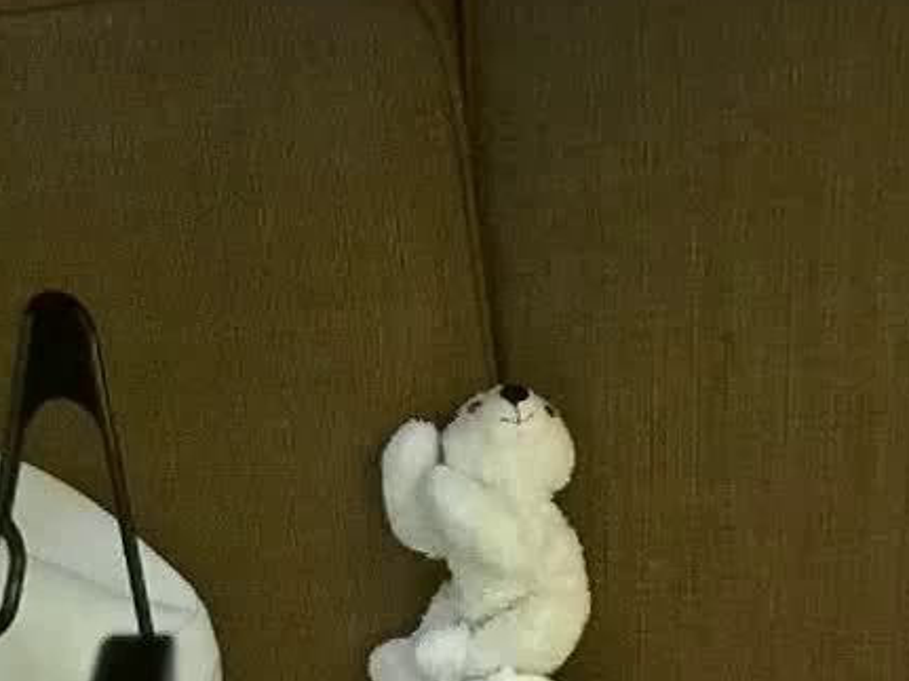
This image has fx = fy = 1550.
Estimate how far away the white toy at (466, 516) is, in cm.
84.9
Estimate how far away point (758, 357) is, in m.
0.801
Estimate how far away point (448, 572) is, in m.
0.870
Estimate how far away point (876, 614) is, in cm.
82.7
